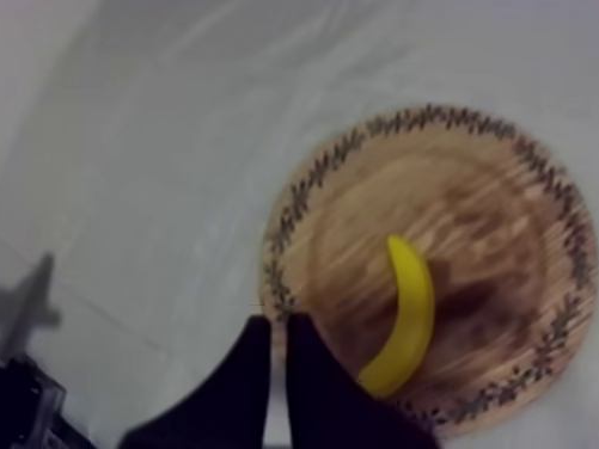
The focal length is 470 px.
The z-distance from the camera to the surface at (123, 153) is 0.550 m.
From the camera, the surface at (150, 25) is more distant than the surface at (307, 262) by 0.202 m.
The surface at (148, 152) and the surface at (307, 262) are 0.253 m apart.
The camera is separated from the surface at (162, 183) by 0.514 m.
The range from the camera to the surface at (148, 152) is 0.537 m.
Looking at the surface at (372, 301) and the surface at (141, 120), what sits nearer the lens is the surface at (372, 301).
